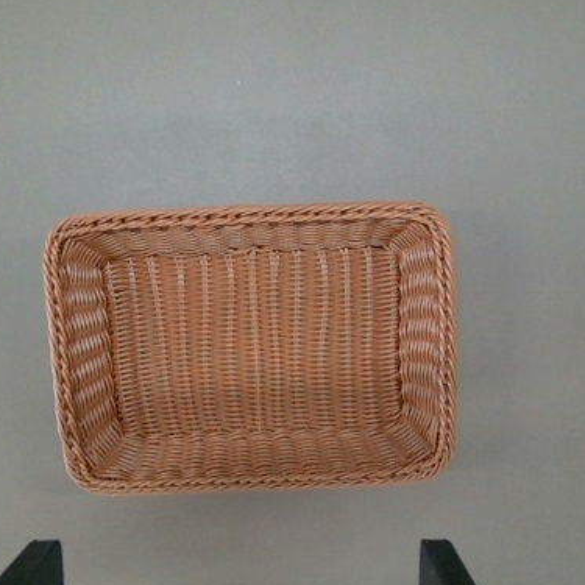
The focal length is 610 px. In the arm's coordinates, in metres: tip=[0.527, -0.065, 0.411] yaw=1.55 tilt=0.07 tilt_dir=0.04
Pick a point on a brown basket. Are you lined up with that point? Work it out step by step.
Brown basket: at (242, 348)
Spot straight below the gripper: (268, 322)
Gap right in the picture: about -0.024 m
Gap up in the picture: about -0.025 m
Picture right, in the arm's axes = (cos(yaw), sin(yaw)) = (cos(1.55), sin(1.55)) = (0.021, 1.000)
Picture up, in the arm's axes = (-sin(yaw), cos(yaw)) = (-1.000, 0.021)
Move = gap right * picture right + gap up * picture up = -0.024 * (0.021, 1.000) + (-0.025) * (-1.000, 0.021) = (0.024, -0.025) m
Target = tip + move = (0.527, -0.065) + (0.024, -0.025) = (0.551, -0.090) m
Length of the move = sqrt(0.024^2 + (-0.025)^2) = 0.035 m
Lined up (within 0.02 m)? 0.035 >= 0.02, so no
